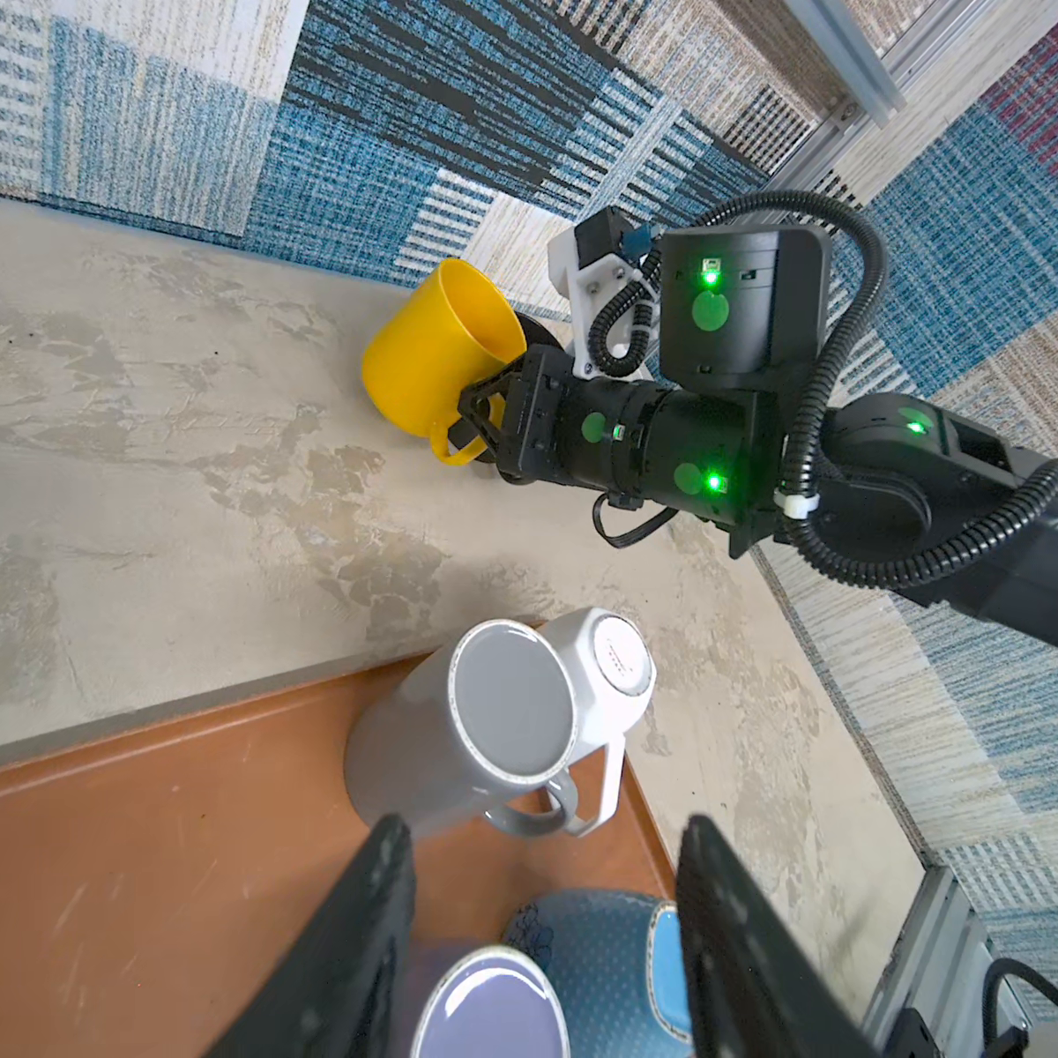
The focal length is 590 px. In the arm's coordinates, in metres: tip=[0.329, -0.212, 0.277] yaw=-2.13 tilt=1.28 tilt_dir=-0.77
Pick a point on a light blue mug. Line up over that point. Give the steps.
Light blue mug: pixel (599, 938)
Where the gripper would land: (194, 1007)
Gap right in the picture ≈ 0.158 m
Gap up in the picture ≈ 0.025 m
Picture right, in the arm's axes = (cos(yaw), sin(yaw)) = (cos(-2.13), sin(-2.13)) = (-0.531, -0.848)
Picture up, in the arm's axes = (-sin(yaw), cos(yaw)) = (0.848, -0.531)
Move = gap right × picture right + gap up × picture up = 0.158 × (-0.531, -0.848) + 0.025 × (0.848, -0.531) = (-0.063, -0.147) m
Target = tip + move = (0.329, -0.212) + (-0.063, -0.147) = (0.266, -0.359) m
Distance to move = √((-0.063)² + (-0.147)²) = 0.160 m
Lined up already (within 0.02 m)? 0.160 ≥ 0.02, so no
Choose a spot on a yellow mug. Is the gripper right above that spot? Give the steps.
Yellow mug: pixel (447, 343)
Where the gripper would land: (194, 1007)
Gap right in the picture ≈ 0.011 m
Gap up in the picture ≈ 0.308 m
Picture right, in the arm's axes = (cos(yaw), sin(yaw)) = (cos(-2.13), sin(-2.13)) = (-0.531, -0.848)
Picture up, in the arm's axes = (-sin(yaw), cos(yaw)) = (0.848, -0.531)
Move = gap right × picture right + gap up × picture up = 0.011 × (-0.531, -0.848) + 0.308 × (0.848, -0.531) = (0.255, -0.173) m
Target = tip + move = (0.329, -0.212) + (0.255, -0.173) = (0.584, -0.385) m
Distance to move = √(0.255² + (-0.173)²) = 0.308 m
Lined up (within 0.02 m)? 0.308 ≥ 0.02, so no
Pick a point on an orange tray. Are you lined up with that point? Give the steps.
Orange tray: pixel (88, 894)
Where the gripper would land: (194, 1007)
Gap right in the picture ≈ -0.053 m
Gap up in the picture ≈ 0.033 m
Picture right, in the arm's axes = (cos(yaw), sin(yaw)) = (cos(-2.13), sin(-2.13)) = (-0.531, -0.848)
Picture up, in the arm's axes = (-sin(yaw), cos(yaw)) = (0.848, -0.531)
Move = gap right × picture right + gap up × picture up = -0.053 × (-0.531, -0.848) + 0.033 × (0.848, -0.531) = (0.056, 0.027) m
Target = tip + move = (0.329, -0.212) + (0.056, 0.027) = (0.385, -0.185) m
Distance to move = √(0.056² + 0.027²) = 0.062 m
Lined up (within 0.02 m)? 0.062 ≥ 0.02, so no
